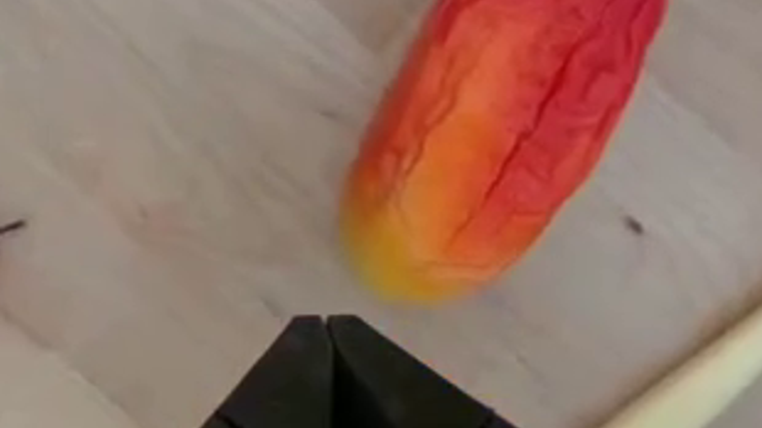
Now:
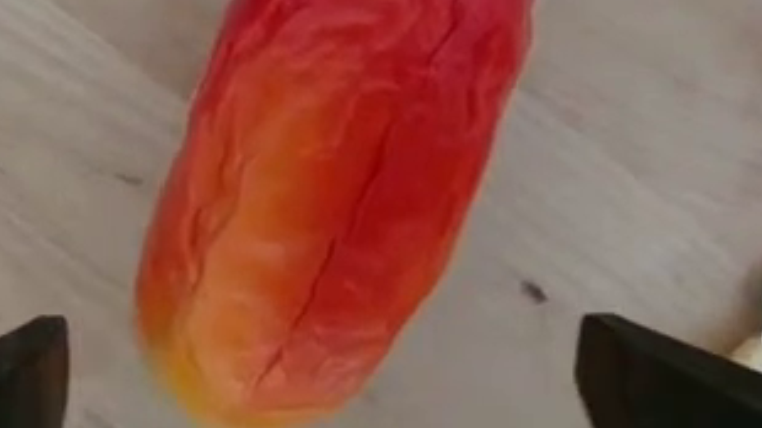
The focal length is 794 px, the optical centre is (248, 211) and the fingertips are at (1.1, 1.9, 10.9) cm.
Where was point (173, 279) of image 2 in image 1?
[389, 164]
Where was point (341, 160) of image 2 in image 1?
[533, 78]
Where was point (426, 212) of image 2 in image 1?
[587, 122]
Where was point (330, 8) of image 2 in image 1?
out of view
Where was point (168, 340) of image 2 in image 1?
[382, 208]
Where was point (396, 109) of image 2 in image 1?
[576, 45]
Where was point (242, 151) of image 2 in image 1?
[461, 66]
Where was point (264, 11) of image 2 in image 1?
out of view
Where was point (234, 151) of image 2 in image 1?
[455, 67]
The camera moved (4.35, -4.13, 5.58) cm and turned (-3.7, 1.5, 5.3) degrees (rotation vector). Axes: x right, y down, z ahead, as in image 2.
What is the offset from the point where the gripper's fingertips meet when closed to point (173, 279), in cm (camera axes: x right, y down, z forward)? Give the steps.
Same point in image 1: (389, 164)
Lens distortion: small
Without the rotation = (389, 164) rotated by (3.7, -1.5, -5.3) degrees = (361, 101)
Parallax in x = 361 - 173 = 188 px
Pixels from centre = 361 - 248 = 113 px
Depth = (focal length · move right - pixels from centre · move ahead) / parallax = (794 · 4.35 - 113 · 5.58) / 188 = (3453.9 - 630.54) / 188 = 2823.36 / 188 = 15.0 cm
Right of the camera = (x - centre x) · depth / focal length = (173 - 248) · 15.0 / 794 = -1.4 cm
Down from the camera = (y - centre y) · depth / focal length = (279 - 211) · 15.0 / 794 = 1.3 cm
Offset = (right, down, depth) - fingertips = (-1.4, 1.3, 15.0) - (1.1, 1.9, 10.9) = (-2.5, -0.6, 4.1) cm
Would the fingertips close on that exact spot? no
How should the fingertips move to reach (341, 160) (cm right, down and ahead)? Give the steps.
Same point in image 1: (533, 78)
Lens distortion: small
Without the rotation = (533, 78) rotated by (3.7, -1.5, -5.3) degrees = (498, 1)
Parallax in y = 1 - 160 = -159 px
Pixels from centre = 1 - 211 = -210 px
Depth = (focal length · move down - pixels from centre · move ahead) / parallax = (794 · (-4.13) - (-210) · 5.58) / (-159) = (-3279.22 - (-1171.8)) / (-159) = -2107.42 / (-159) = 13.3 cm
Right of the camera = (x - centre x) · depth / focal length = (341 - 248) · 13.3 / 794 = 1.6 cm
Down from the camera = (y - centre y) · depth / focal length = (160 - 211) · 13.3 / 794 = -0.9 cm
Offset = (right, down, depth) - fingertips = (1.6, -0.9, 13.3) - (1.1, 1.9, 10.9) = (0.5, -2.8, 2.4) cm
Would the fingertips close on that exact spot? no
